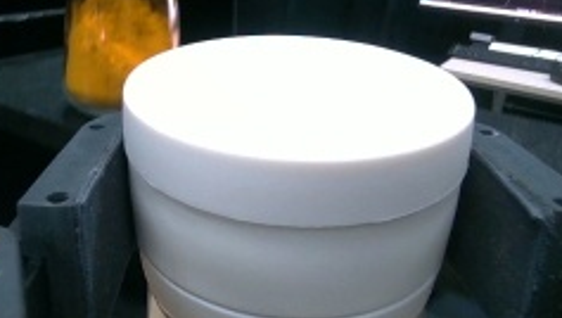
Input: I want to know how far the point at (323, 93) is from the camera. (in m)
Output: Approximately 0.083 m.
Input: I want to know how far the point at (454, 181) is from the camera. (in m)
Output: Approximately 0.077 m.
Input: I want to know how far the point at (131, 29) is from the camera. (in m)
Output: Approximately 0.247 m.
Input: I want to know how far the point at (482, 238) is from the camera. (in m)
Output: Approximately 0.088 m.
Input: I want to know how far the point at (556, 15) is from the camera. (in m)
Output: Approximately 1.641 m.
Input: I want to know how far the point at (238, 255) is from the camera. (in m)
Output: Approximately 0.071 m.
